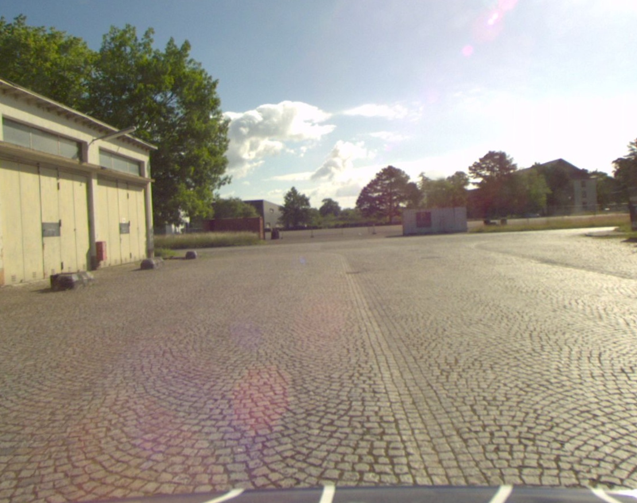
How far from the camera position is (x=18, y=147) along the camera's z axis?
50.8 ft

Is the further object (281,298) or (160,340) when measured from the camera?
(281,298)

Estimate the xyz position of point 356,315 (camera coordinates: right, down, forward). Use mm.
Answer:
(686, 1122, 9418)

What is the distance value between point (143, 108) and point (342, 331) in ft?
73.0

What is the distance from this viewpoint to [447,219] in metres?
51.1

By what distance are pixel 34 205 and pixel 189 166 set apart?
45.2 ft

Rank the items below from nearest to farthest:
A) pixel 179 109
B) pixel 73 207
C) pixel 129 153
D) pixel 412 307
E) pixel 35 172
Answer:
pixel 412 307 → pixel 35 172 → pixel 73 207 → pixel 129 153 → pixel 179 109

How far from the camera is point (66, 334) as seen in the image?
334 inches

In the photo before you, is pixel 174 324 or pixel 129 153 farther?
pixel 129 153

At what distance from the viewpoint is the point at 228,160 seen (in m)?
33.2

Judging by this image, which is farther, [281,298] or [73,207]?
[73,207]

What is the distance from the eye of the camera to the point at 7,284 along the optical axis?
1470 centimetres

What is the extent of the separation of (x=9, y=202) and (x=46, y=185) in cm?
204

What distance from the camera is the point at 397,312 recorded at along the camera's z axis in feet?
30.4

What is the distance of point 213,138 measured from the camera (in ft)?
98.2

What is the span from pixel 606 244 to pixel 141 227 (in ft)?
67.0

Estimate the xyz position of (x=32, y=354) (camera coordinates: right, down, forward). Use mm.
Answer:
(-3812, 1368, 7160)

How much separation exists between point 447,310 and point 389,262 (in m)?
9.71

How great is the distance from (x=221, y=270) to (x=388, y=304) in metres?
10.0

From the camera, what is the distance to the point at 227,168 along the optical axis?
33485 millimetres

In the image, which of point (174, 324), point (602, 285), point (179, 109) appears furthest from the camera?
point (179, 109)

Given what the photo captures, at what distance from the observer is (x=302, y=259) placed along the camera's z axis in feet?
77.2

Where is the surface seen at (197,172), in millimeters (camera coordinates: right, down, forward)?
(-6962, -4569, 30056)
